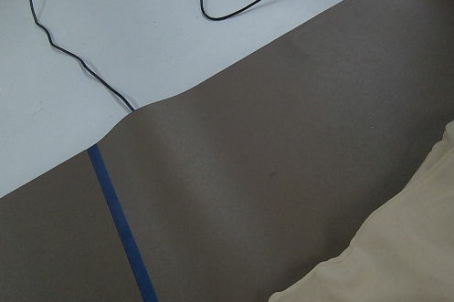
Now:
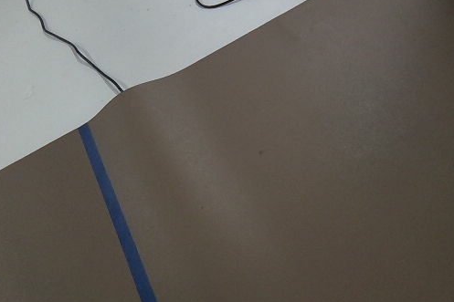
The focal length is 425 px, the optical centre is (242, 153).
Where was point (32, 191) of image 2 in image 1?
[42, 214]
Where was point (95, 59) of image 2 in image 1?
[102, 74]
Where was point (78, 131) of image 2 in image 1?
[86, 153]
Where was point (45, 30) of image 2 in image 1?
[52, 44]
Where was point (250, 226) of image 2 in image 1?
[262, 251]
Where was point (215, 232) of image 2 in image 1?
[226, 257]
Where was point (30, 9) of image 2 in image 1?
[37, 23]
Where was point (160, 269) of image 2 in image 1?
[171, 296]
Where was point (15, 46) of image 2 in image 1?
[22, 60]
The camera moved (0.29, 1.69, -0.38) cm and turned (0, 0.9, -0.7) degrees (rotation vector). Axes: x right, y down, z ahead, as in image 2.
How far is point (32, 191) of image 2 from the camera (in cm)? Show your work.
Match in image 1: (42, 214)
Lens distortion: small
With the camera's turn undone = (42, 214) rotated by (0, -0.9, 0.7) degrees = (33, 212)
Shift in y = 212 - 191 = 21 px
Pixels from centre = 212 - 153 = 59 px
Depth = (focal length * move down - pixels from centre * move ahead) / shift = (425 * 1.69 - 59 * (-0.38)) / 21 = (718.25 - (-22.42)) / 21 = 740.67 / 21 = 35.3 cm
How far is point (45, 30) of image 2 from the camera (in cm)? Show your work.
Match in image 1: (52, 44)
Lens distortion: small
With the camera's turn undone = (52, 44) rotated by (0, -0.9, 0.7) degrees = (45, 41)
Shift in y = 41 - 30 = 11 px
Pixels from centre = 41 - 153 = -112 px
Depth = (focal length * move down - pixels from centre * move ahead) / shift = (425 * 1.69 - (-112) * (-0.38)) / 11 = (718.25 - 42.56) / 11 = 675.69 / 11 = 61.4 cm
